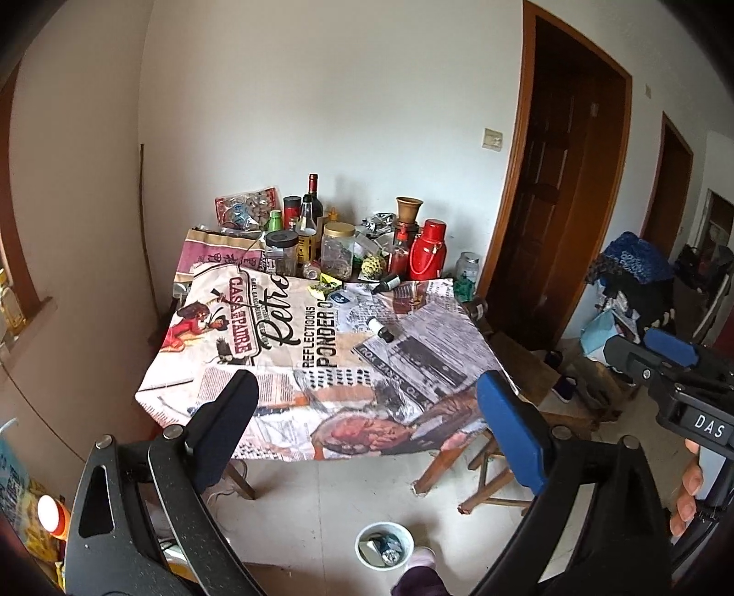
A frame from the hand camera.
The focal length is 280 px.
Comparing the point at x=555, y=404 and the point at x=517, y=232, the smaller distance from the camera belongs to the point at x=555, y=404.
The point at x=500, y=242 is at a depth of 4 ft.
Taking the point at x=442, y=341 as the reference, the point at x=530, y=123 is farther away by 3 ft.
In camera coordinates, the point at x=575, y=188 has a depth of 4 ft.
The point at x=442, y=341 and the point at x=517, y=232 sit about 5 ft from each other.
